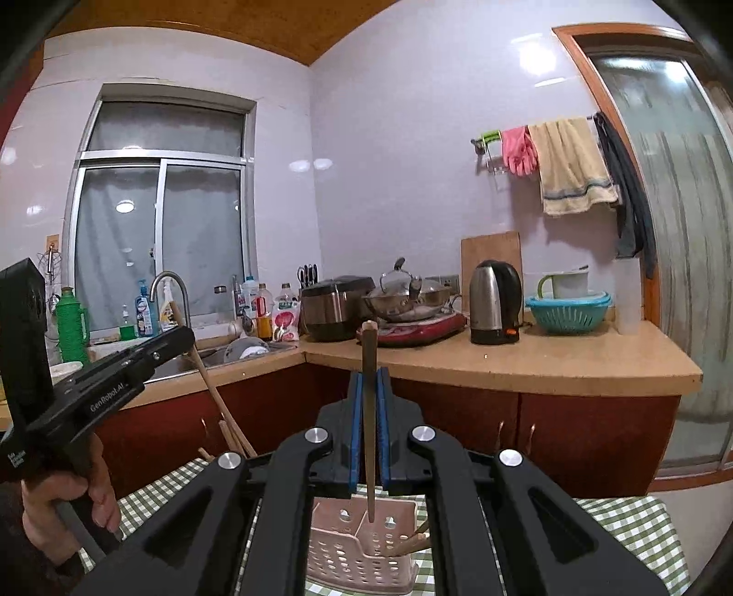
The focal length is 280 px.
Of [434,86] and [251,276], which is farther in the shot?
[251,276]

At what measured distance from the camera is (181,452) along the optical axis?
0.608 meters

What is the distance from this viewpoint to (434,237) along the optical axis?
1.190 m

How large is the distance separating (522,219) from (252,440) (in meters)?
1.237

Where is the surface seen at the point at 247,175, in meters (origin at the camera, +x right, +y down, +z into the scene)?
(-0.732, -0.817, 1.455)

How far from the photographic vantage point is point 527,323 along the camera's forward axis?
902 mm

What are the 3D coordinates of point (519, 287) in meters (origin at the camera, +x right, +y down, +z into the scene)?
(0.379, -0.058, 0.635)

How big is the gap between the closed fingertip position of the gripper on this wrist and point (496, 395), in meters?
0.500

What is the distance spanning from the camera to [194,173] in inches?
51.75

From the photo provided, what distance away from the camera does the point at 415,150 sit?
3.869 feet

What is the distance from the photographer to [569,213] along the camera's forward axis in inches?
30.68

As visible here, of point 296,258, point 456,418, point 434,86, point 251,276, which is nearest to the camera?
point 456,418

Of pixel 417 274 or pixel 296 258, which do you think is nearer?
pixel 417 274

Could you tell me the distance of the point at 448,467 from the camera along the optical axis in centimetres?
6.1

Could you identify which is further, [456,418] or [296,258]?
[296,258]

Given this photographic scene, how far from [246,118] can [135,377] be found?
6.608ft

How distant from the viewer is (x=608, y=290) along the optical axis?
715mm

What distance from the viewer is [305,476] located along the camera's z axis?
60 mm

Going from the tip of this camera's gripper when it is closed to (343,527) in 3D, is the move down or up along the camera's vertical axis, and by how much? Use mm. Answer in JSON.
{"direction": "down", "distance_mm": 245}

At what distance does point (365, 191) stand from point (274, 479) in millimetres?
1528

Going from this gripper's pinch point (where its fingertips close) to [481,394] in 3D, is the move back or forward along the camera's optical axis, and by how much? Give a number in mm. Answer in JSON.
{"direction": "forward", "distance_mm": 421}

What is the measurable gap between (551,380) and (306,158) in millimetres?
1855

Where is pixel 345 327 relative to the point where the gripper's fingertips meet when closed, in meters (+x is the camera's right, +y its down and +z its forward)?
(-0.088, 0.027, 0.934)

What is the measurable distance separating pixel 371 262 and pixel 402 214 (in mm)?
307

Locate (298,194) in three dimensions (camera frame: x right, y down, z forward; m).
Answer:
(-0.442, -0.729, 1.629)

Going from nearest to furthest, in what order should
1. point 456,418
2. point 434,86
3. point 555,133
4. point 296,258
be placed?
point 456,418 < point 555,133 < point 434,86 < point 296,258

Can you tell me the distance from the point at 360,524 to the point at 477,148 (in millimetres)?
1251
